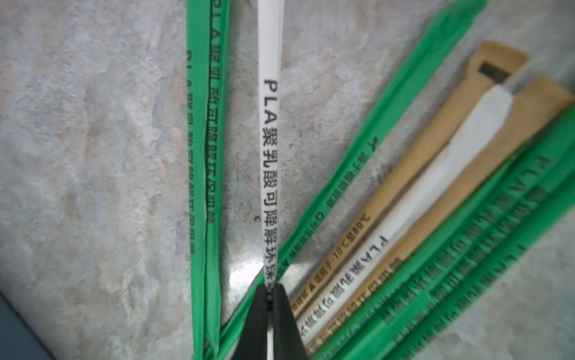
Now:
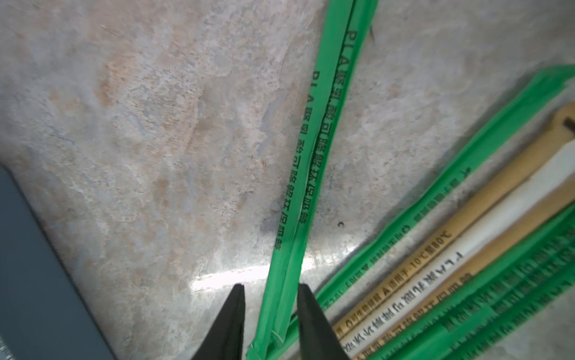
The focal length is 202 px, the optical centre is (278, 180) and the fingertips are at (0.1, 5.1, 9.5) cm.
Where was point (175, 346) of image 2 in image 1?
out of view
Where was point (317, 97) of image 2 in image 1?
[195, 81]
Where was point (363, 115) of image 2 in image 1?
[255, 94]
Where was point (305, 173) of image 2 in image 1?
[201, 167]
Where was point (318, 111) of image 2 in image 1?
[200, 96]
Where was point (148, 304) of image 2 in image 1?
[87, 322]
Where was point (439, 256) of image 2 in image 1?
[363, 242]
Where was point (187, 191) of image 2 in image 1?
[96, 202]
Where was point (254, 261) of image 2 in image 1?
[178, 268]
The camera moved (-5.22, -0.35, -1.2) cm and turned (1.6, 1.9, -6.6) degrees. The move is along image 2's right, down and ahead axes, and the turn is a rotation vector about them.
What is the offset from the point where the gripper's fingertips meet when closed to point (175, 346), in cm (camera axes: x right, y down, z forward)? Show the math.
Same point in image 1: out of view, so can't triangulate
Depth ≈ 14.6 cm
Right of the camera ≈ -7.5 cm
Down from the camera ≈ 11.3 cm
From the fingertips = (right, down, depth) - fingertips = (-7.5, 11.3, 14.6) - (0.1, 5.1, 9.5) = (-7.6, 6.2, 5.1) cm
Would closing now pinch that exact spot? no
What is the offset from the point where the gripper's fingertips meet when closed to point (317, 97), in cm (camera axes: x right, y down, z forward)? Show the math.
Same point in image 1: (195, 81)
Lens distortion: small
With the camera's turn undone = (195, 81) rotated by (-1.6, -1.9, 6.6) degrees = (200, 77)
Parallax in x = 200 - 317 = -117 px
Pixels from centre = 200 - 278 = -78 px
Depth = (focal length * move right - pixels from centre * move ahead) / parallax = (202 * (-5.22) - (-78) * (-1.2)) / (-117) = (-1054.44 - 93.6) / (-117) = -1148.04 / (-117) = 9.8 cm
Right of the camera ≈ 1.9 cm
Down from the camera ≈ -3.7 cm
From the fingertips = (right, down, depth) - fingertips = (1.9, -3.7, 9.8) - (0.1, 5.1, 9.5) = (1.8, -8.8, 0.3) cm
Would closing now pinch that exact spot? no
